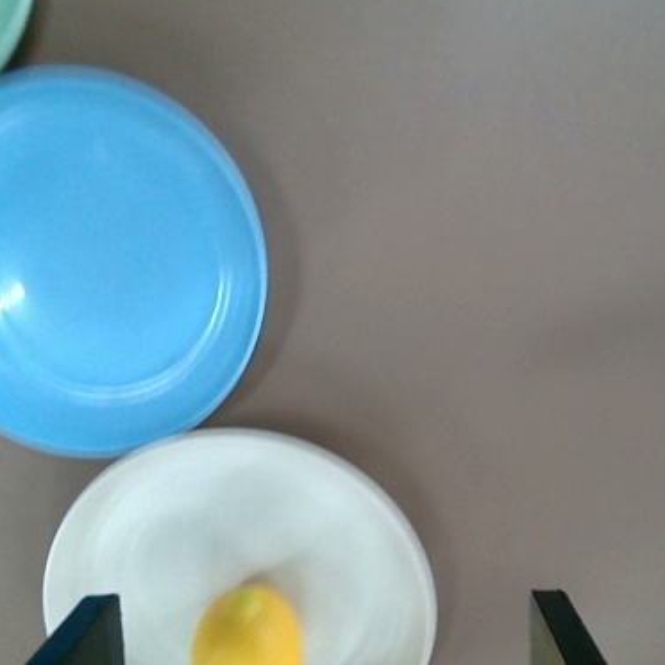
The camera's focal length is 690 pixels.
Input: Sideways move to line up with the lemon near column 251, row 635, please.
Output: From here, 5.3 centimetres left.
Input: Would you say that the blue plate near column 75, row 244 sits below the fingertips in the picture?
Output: No.
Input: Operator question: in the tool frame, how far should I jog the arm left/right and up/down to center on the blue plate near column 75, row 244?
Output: Move the gripper 14.6 centimetres left and 9.4 centimetres up.
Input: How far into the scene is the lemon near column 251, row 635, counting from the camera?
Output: Looks like 37.4 centimetres.
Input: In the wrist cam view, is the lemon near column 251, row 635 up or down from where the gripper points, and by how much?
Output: Just 11.7 centimetres down.
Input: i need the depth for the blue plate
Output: Roughly 36.9 centimetres from the viewpoint.
